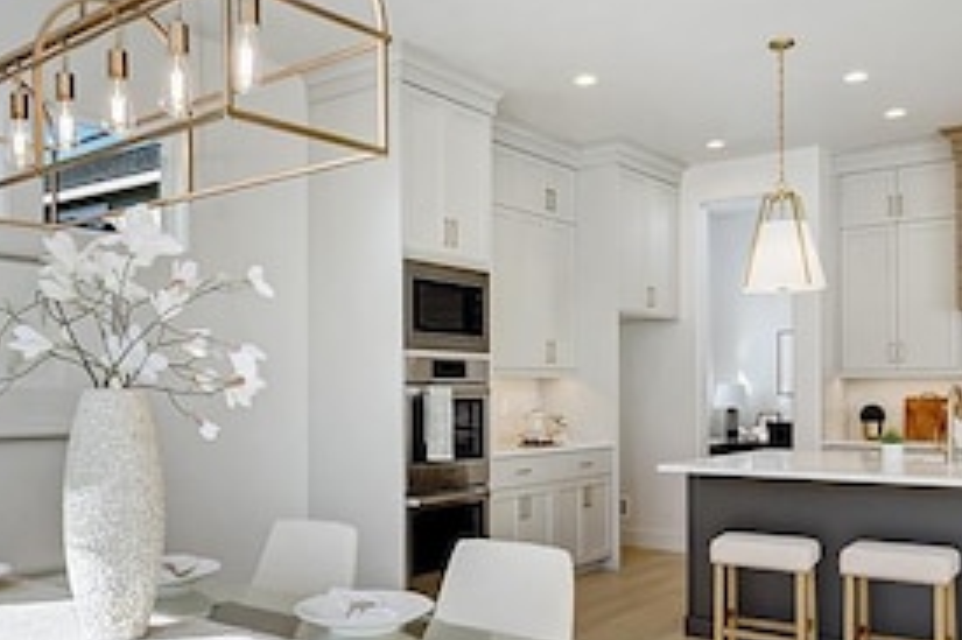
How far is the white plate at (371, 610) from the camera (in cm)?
221.4
